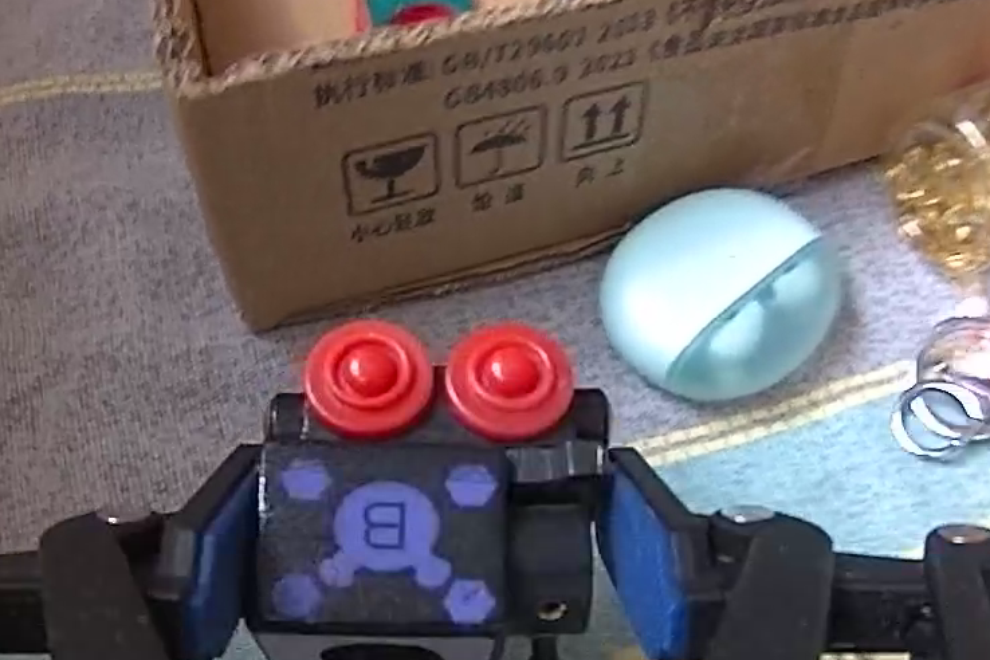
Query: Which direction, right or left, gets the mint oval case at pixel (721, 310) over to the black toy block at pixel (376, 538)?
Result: left
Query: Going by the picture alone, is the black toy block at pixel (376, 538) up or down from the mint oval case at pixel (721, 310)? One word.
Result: down
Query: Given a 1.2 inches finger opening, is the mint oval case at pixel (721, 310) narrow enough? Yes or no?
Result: no
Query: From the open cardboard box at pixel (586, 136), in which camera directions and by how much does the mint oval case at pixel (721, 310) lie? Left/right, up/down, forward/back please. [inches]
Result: 1.2 inches right, then 1.5 inches down, then 0.3 inches back
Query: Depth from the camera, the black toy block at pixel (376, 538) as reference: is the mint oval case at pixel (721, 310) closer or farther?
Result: farther
